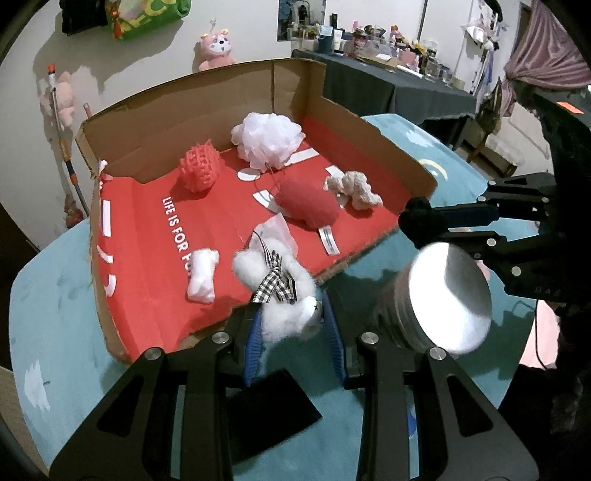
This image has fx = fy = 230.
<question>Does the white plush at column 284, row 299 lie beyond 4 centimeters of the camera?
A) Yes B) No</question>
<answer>A</answer>
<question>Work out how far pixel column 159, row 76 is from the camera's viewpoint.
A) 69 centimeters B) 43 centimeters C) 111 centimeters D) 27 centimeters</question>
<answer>A</answer>
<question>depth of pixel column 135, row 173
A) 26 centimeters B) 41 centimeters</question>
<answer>A</answer>
